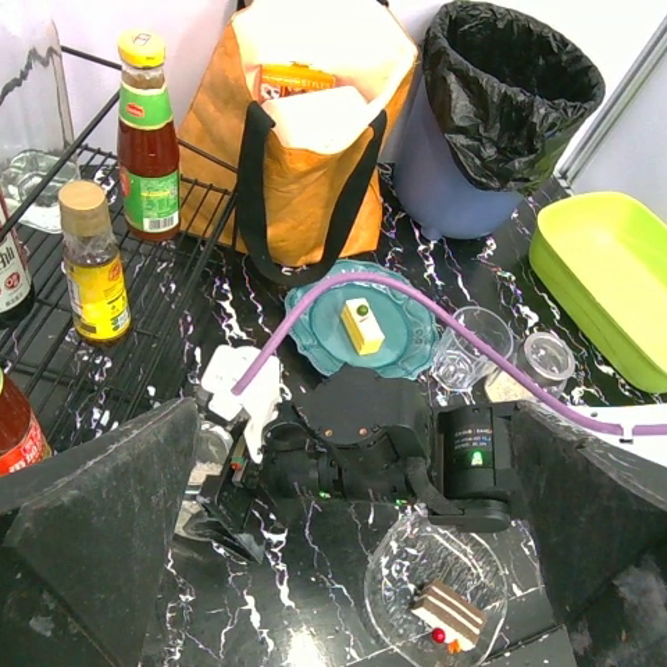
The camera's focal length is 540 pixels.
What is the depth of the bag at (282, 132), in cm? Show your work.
Real size ≈ 23.1 cm
Opposite edges: (188, 112), (378, 153)
Size in the image = √((378 - 188)² + (153 - 112)²) = 194 px
Depth = focal length · real size / size in the image = 540 · 23.1 / 194 = 64.3 cm
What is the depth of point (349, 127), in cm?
55.9
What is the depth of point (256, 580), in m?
0.521
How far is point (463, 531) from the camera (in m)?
0.379
